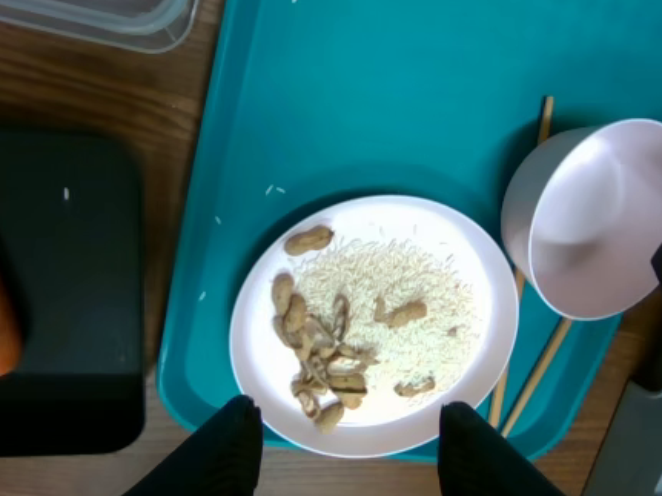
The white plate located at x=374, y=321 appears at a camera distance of 314 mm.
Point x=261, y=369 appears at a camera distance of 322 mm.
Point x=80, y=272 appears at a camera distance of 293 mm.
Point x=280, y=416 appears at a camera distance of 331 mm.
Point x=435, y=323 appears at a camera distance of 326 mm.
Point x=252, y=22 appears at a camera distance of 262 mm.
